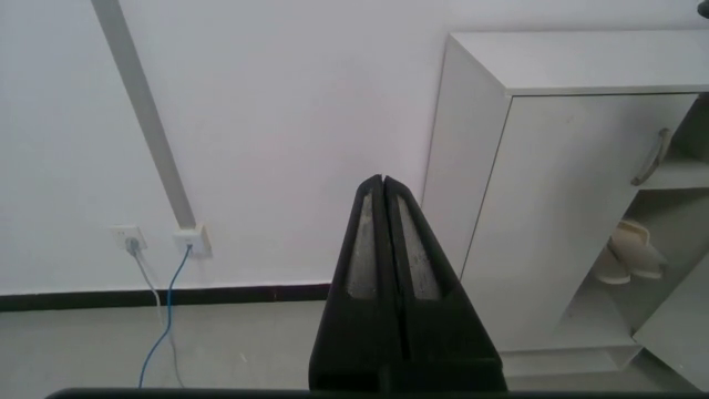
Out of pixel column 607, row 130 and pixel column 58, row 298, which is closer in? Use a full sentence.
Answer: Between pixel column 607, row 130 and pixel column 58, row 298, the lens is nearest to pixel column 607, row 130.
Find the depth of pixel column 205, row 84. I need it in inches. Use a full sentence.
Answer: Along the camera's viewing axis, pixel column 205, row 84 is 29.9 in out.
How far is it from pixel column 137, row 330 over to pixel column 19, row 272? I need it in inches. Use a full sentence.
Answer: The distance separating pixel column 137, row 330 and pixel column 19, row 272 is roughly 14.9 in.
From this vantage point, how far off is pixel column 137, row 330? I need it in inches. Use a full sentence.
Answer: Pixel column 137, row 330 lies at roughly 44.7 in from the camera.
